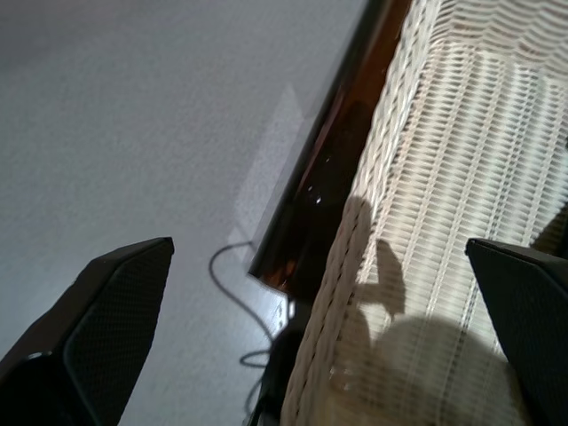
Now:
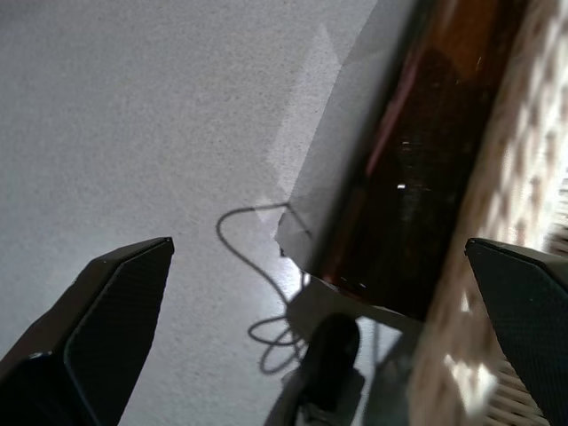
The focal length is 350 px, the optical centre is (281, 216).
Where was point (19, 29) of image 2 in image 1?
[25, 73]
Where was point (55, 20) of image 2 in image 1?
[58, 67]
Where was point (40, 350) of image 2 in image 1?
on the gripper
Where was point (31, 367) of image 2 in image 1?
on the gripper
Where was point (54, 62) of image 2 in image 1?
[54, 103]
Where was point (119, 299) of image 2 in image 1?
on the gripper
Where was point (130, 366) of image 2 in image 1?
on the gripper
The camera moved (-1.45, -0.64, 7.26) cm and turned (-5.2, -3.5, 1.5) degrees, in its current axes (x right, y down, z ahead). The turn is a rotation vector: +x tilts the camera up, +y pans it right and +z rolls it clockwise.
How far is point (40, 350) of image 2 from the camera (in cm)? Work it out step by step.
In image 1: it moves with the camera, so can't triangulate
Depth: about 5.9 cm
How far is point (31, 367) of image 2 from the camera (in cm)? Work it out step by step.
In image 1: it moves with the camera, so can't triangulate
Depth: about 5.7 cm
